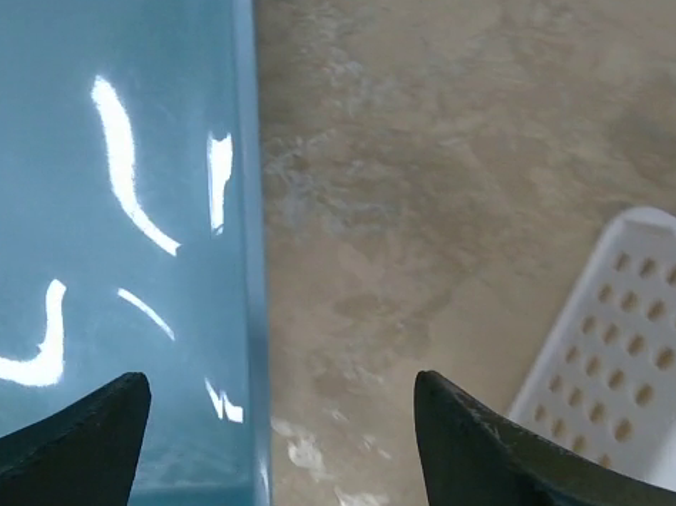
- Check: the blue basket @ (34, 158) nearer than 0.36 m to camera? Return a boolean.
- true
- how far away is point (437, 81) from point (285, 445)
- 0.173 m
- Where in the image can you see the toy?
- not found
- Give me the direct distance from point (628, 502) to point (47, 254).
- 0.231 m
